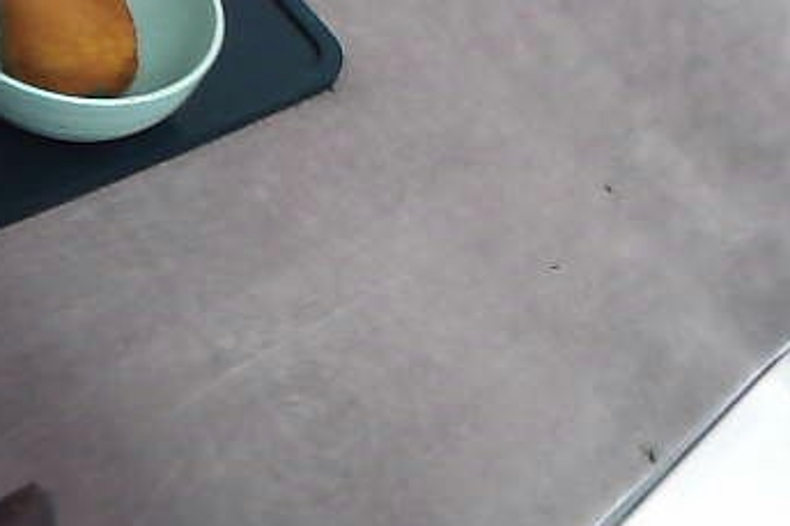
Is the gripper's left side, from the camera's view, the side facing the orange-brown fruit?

yes

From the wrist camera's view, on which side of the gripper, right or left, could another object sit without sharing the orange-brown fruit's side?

right

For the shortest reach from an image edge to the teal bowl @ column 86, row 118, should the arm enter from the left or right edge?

left

